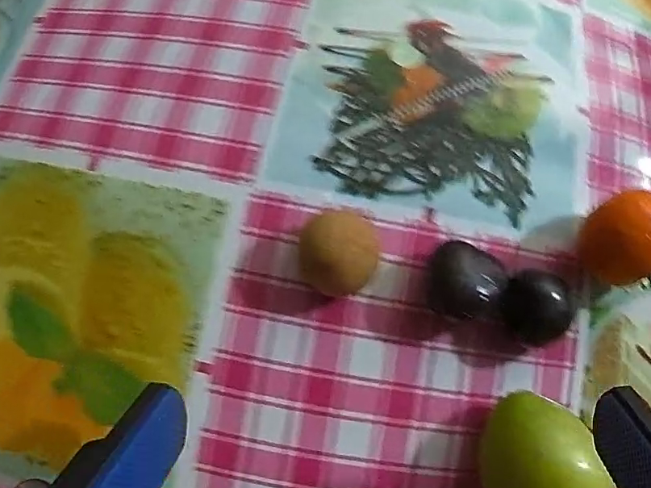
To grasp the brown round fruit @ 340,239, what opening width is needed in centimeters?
I'd put it at 2.4 centimeters.
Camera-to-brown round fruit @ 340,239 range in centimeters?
That's 14.3 centimeters.
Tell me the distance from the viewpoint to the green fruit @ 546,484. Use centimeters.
I'd say 12.1 centimeters.
